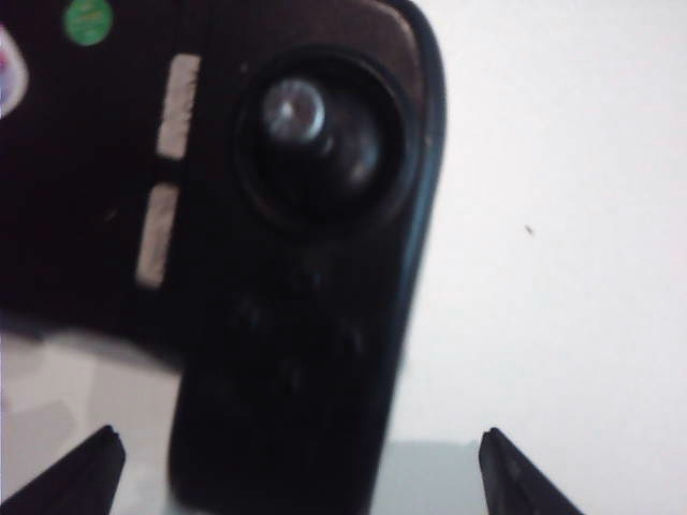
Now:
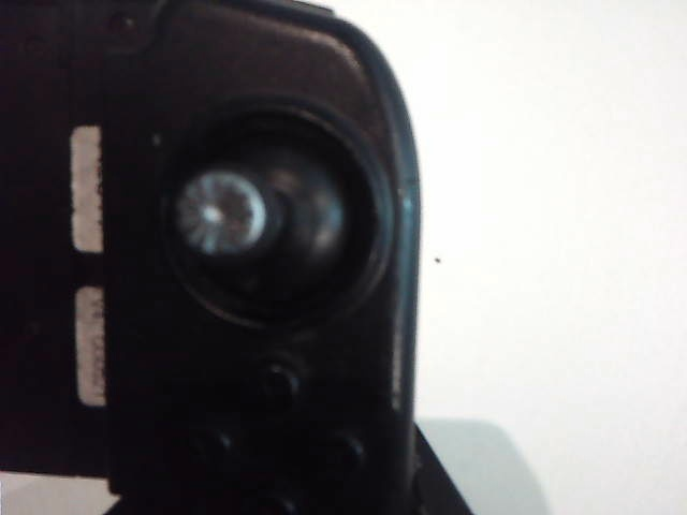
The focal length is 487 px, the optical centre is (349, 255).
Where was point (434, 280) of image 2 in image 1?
[518, 245]
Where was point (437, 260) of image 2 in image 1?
[525, 227]
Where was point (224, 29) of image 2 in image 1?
out of view
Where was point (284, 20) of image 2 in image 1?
out of view
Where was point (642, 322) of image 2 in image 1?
out of view
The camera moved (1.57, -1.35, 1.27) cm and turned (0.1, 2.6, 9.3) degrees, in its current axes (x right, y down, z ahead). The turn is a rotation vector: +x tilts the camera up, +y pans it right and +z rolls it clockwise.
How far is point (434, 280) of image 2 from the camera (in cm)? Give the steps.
Same point in image 1: (518, 245)
Lens distortion: small
Corrected for the turn = (518, 245) rotated by (-0.1, -2.6, -9.3) degrees = (490, 221)
Disparity in y = 221 - 280 = -59 px
Pixels from centre = 221 - 255 = -34 px
Depth = (focal length * move down - pixels from centre * move ahead) / disparity = (487 * (-1.35) - (-34) * 1.27) / (-59) = (-657.45 - (-43.18)) / (-59) = -614.27 / (-59) = 10.4 cm
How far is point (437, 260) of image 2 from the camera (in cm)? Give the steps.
Same point in image 1: (525, 227)
Lens distortion: small
Corrected for the turn = (525, 227) rotated by (-0.1, -2.6, -9.3) degrees = (494, 202)
Disparity in y = 202 - 260 = -58 px
Pixels from centre = 202 - 255 = -53 px
Depth = (focal length * move down - pixels from centre * move ahead) / disparity = (487 * (-1.35) - (-53) * 1.27) / (-58) = (-657.45 - (-67.31)) / (-58) = -590.14 / (-58) = 10.2 cm
